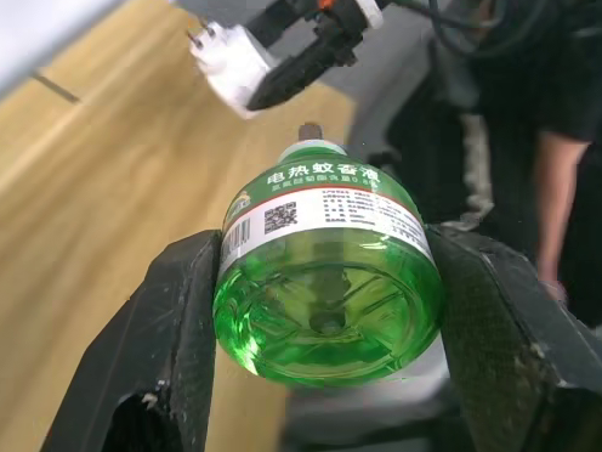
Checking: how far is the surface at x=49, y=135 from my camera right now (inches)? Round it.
~14 in.

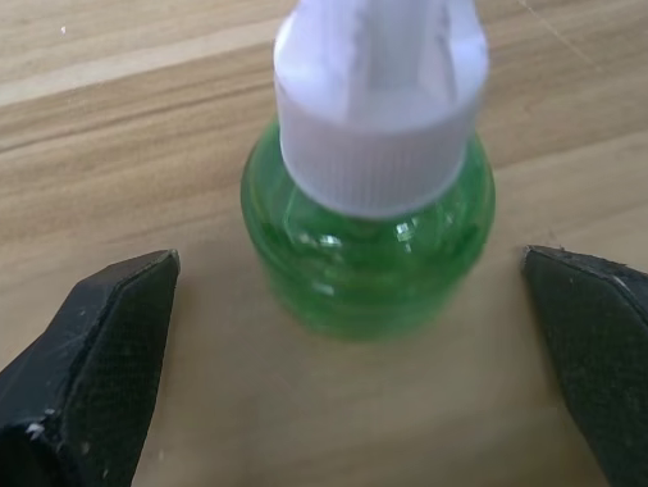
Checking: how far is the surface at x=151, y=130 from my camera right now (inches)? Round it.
~5 in.

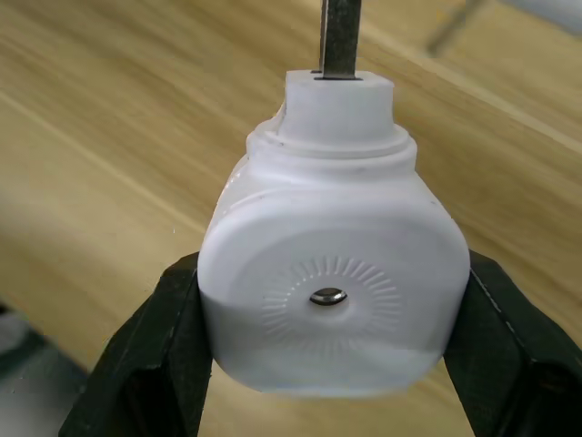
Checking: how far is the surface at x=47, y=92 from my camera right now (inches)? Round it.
~8 in.

